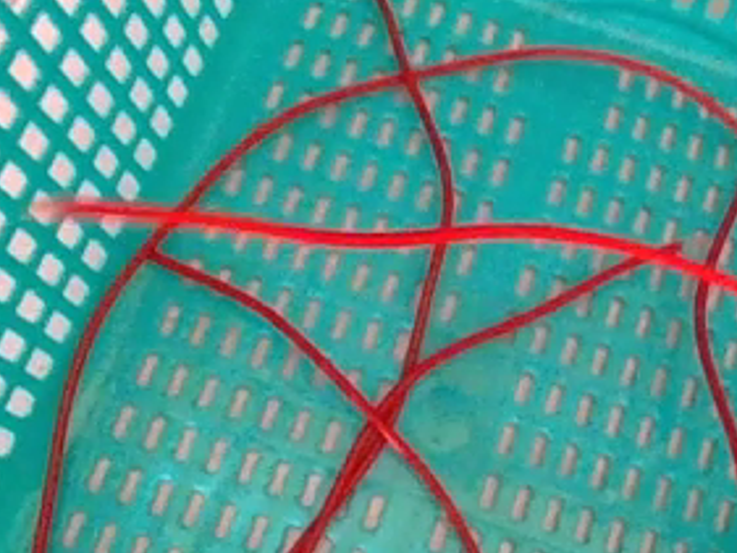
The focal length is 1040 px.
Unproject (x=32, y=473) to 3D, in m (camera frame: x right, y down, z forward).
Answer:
(-0.086, 0.051, 0.276)

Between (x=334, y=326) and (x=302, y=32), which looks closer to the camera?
(x=334, y=326)

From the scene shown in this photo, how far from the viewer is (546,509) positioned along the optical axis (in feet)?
0.90

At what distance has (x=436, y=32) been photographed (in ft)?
1.06

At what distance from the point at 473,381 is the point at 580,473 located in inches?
1.52

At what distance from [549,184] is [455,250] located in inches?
1.40

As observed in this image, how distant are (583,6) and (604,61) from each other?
25 mm

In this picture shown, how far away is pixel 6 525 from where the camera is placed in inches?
10.65

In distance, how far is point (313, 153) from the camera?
311 mm

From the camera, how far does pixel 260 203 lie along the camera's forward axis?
0.999ft

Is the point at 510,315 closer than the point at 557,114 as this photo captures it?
Yes

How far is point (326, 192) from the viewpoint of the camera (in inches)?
12.02

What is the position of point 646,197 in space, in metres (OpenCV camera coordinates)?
(0.084, -0.024, 0.304)

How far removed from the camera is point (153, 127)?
291 mm

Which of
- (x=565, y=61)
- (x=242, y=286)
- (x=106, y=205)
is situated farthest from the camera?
(x=565, y=61)

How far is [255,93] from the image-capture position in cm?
31.6

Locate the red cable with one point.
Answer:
(392, 404)

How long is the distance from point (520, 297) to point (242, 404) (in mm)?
83
